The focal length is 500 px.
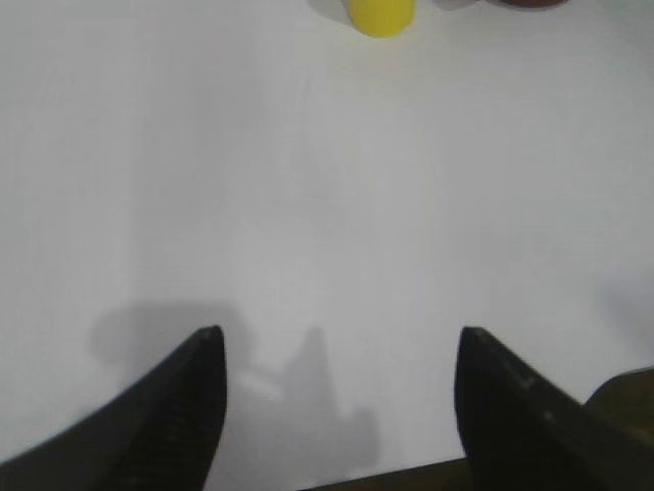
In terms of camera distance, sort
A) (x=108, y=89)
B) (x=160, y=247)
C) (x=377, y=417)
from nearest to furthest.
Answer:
1. (x=377, y=417)
2. (x=160, y=247)
3. (x=108, y=89)

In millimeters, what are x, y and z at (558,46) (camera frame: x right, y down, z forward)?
(166, -131, 365)

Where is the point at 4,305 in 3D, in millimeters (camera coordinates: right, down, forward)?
(-184, 44, 290)

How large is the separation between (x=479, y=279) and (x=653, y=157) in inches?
5.62

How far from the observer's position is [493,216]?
0.302 meters

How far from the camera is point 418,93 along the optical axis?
35.1 cm

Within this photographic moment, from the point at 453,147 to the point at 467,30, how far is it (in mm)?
111

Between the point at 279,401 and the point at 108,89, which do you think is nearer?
the point at 279,401

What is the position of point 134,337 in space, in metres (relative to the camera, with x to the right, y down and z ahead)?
(-0.106, 0.060, 0.278)

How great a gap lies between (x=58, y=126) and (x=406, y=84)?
0.244 metres

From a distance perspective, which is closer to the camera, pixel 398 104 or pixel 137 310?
pixel 137 310

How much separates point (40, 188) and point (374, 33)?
25.5 cm

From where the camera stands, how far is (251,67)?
1.217 ft

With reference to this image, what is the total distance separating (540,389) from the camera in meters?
0.085

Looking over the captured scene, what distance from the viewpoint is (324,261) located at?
0.294 m

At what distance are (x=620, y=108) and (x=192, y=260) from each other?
0.293 metres

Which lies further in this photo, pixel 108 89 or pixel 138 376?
pixel 108 89

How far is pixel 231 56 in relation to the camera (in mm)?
377

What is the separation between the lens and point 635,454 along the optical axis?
0.067 metres

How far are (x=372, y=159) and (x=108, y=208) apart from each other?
0.558ft

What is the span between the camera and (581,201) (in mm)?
304

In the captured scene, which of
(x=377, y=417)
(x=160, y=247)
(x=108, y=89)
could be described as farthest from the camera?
(x=108, y=89)

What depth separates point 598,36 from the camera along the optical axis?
0.368 meters
